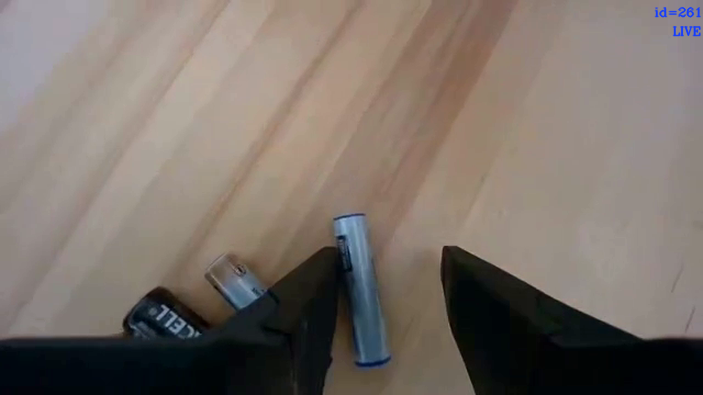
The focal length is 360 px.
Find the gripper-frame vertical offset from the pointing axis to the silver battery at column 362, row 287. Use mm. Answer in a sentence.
I'd say 3 millimeters down.
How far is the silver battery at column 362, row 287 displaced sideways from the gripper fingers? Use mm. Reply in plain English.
Roughly 8 millimeters left for the silver battery at column 362, row 287.
